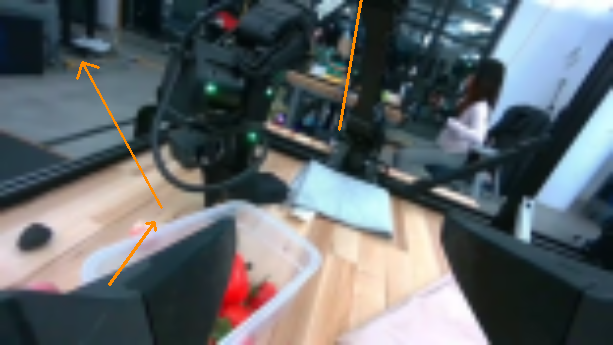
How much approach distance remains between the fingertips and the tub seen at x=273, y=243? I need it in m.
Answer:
Approximately 0.191 m
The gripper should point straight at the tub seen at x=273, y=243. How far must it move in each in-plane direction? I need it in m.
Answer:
Left: 0.050 m, down: 0.127 m
